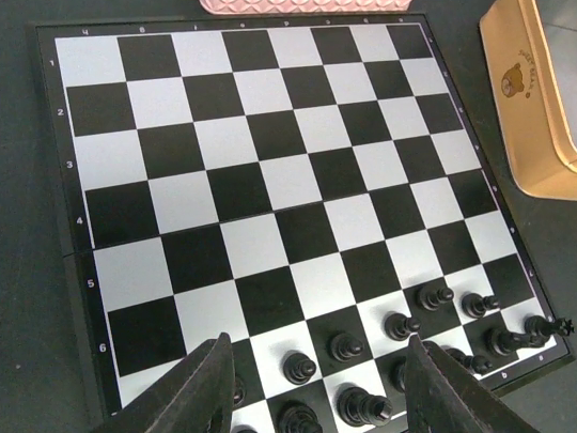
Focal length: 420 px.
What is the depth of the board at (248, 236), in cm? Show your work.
Physical size: about 27.3 cm
Endpoints: (66, 265), (501, 198)
Size in pixels = sqrt((501 - 66)^2 + (265 - 198)^2) = 440 px
Depth = focal length * physical size / size in pixels = 420 * 27.3 / 440 = 26.1 cm
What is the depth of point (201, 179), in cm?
23.6
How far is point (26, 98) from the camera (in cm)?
23.7
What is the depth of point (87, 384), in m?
0.191
